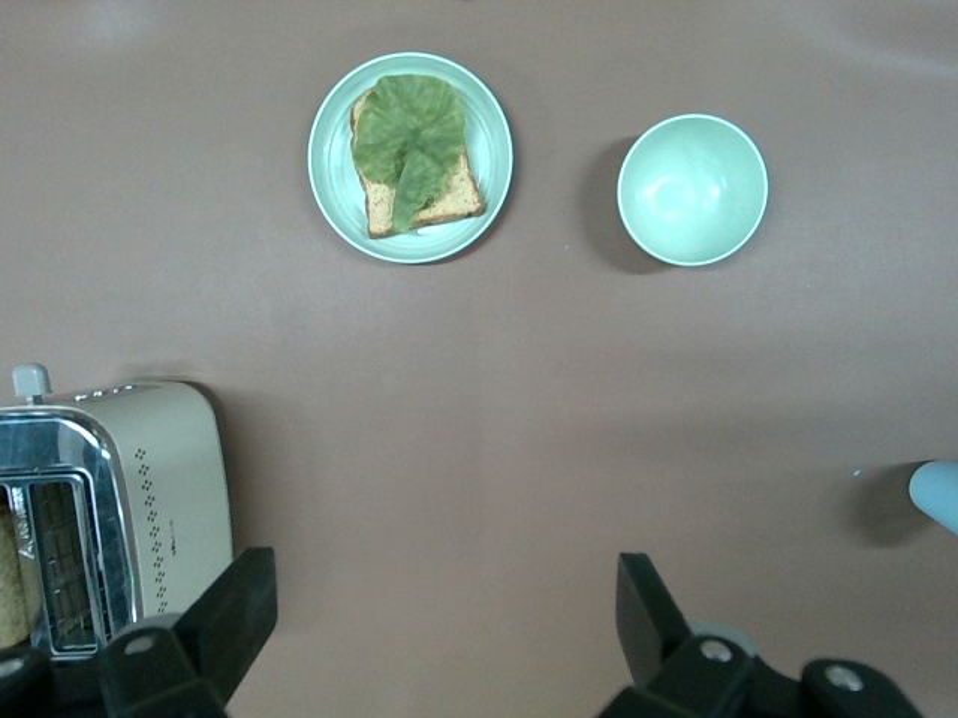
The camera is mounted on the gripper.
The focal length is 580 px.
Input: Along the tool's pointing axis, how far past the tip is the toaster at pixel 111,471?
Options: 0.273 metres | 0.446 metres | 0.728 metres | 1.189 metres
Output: 0.273 metres
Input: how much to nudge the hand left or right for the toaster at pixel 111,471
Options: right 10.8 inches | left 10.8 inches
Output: left 10.8 inches
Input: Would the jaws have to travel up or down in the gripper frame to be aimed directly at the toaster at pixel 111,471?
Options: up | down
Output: down
